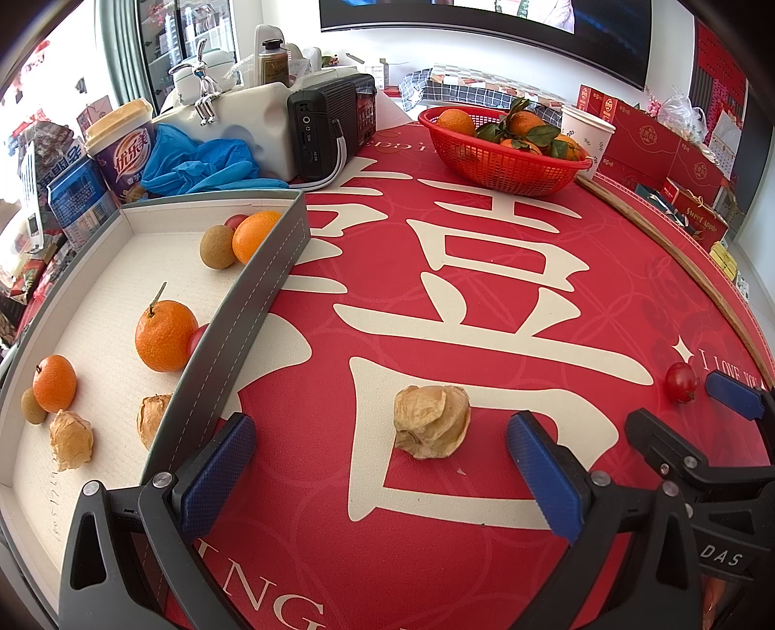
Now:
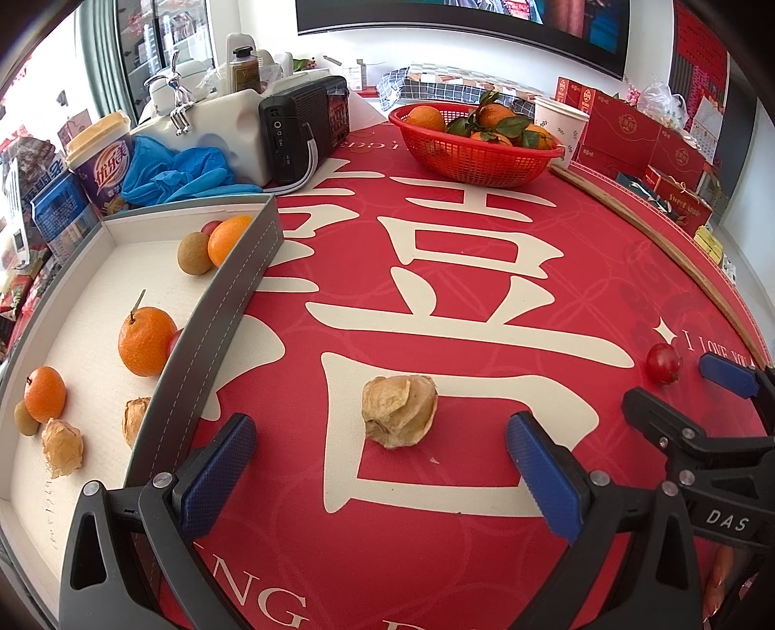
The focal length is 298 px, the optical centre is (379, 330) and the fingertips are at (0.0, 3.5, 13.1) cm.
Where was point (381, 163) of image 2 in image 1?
[408, 164]
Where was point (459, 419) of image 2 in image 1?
[486, 431]
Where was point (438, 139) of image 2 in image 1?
[469, 144]
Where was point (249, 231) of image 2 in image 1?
[277, 227]
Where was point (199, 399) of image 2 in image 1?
[220, 398]
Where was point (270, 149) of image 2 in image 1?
[297, 145]
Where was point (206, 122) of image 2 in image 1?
[232, 114]
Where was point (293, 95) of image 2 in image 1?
[324, 91]
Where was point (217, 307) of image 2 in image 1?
[242, 304]
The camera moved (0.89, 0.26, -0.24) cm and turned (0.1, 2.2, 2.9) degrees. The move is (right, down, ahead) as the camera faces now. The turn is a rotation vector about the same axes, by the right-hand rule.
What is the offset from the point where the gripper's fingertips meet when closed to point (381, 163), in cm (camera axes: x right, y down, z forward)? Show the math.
Match in image 1: (408, 164)
Lens distortion: too large to triangulate
Depth ≈ 26.5 cm
Right of the camera ≈ 0.2 cm
Down from the camera ≈ -16.8 cm
From the fingertips = (right, down, depth) − fingertips = (0.2, -16.8, 26.5) − (0.0, 3.5, 13.1) = (0.2, -20.3, 13.4) cm
Would the fingertips close on that exact spot? no
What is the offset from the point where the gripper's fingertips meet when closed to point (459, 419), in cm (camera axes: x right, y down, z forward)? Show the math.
Match in image 1: (486, 431)
Lens distortion: too large to triangulate
Depth ≈ 11.7 cm
Right of the camera ≈ 3.3 cm
Down from the camera ≈ 3.7 cm
From the fingertips = (right, down, depth) − fingertips = (3.3, 3.7, 11.7) − (0.0, 3.5, 13.1) = (3.3, 0.2, -1.4) cm
Would the fingertips close on that exact spot? maybe
